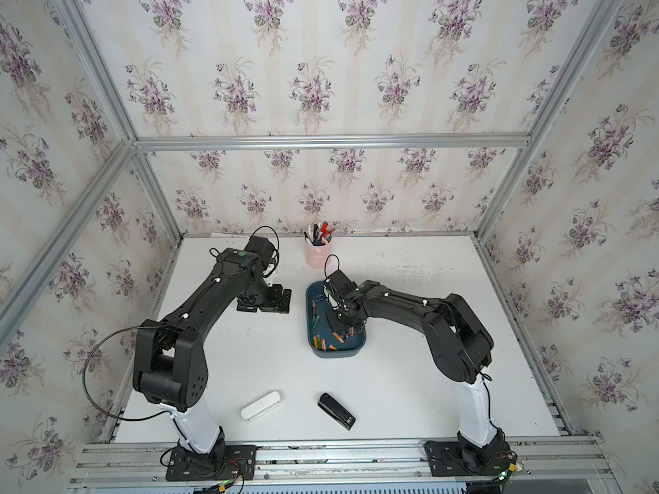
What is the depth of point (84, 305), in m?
0.786
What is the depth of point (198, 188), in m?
1.109
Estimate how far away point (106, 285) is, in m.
0.883
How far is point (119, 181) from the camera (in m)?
0.858
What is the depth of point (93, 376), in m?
0.815
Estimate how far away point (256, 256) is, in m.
0.652
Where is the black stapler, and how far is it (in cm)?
(334, 410), 79.0 cm
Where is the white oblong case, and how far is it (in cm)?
(259, 408), 79.5 cm
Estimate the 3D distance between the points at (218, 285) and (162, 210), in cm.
72.5
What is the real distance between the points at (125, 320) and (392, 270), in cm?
86.7
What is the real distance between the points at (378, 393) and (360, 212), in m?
0.645
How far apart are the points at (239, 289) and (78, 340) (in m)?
0.476
